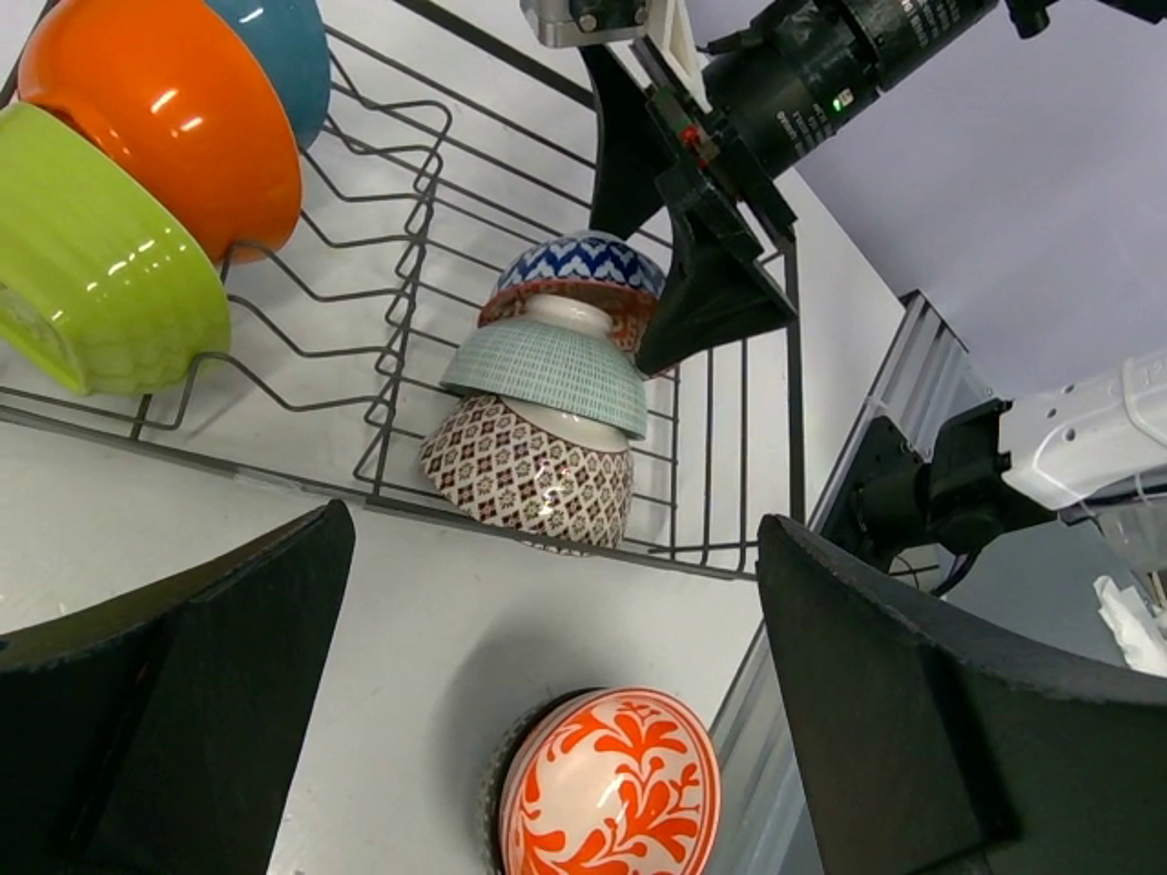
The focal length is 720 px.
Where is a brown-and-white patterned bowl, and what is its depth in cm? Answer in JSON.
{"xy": [520, 465], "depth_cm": 32.1}
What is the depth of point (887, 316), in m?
0.710
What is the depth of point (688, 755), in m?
0.349
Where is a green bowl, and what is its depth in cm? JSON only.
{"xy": [524, 360], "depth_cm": 33.2}
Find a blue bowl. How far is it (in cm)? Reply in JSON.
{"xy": [281, 31], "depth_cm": 29.0}
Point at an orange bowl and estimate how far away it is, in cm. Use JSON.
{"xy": [152, 77], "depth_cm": 25.2}
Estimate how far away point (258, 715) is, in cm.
10.8
